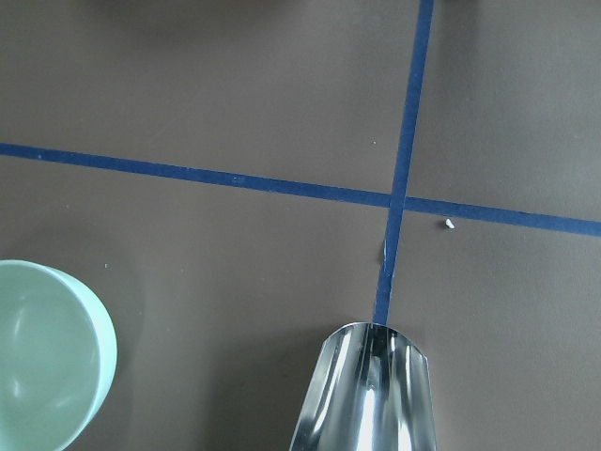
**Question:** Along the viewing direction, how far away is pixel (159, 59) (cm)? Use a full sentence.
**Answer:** Pixel (159, 59) sits 34.2 centimeters from the camera.

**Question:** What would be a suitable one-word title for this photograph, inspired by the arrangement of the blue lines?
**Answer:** Crossroads

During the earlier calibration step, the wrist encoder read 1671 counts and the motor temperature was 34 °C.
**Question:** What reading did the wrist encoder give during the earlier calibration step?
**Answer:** 1671 counts

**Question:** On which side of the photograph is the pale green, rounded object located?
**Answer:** The pale green, rounded object is located on the left side.

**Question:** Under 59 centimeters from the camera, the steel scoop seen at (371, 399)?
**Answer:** yes

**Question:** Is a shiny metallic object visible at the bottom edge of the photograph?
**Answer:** Yes, a shiny metallic object is visible at the bottom edge.

